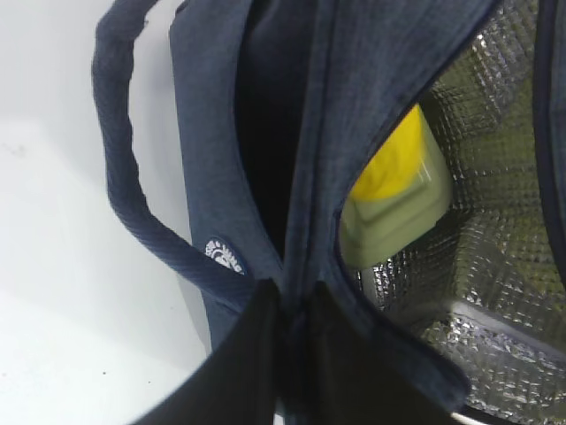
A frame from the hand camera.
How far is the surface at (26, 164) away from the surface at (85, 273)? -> 2.4 in.
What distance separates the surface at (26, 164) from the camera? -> 8.4 in.
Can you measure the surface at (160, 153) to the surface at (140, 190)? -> 0.9 in.
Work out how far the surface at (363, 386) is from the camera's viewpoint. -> 2.8 in.
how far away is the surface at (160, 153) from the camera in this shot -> 9.6 in.
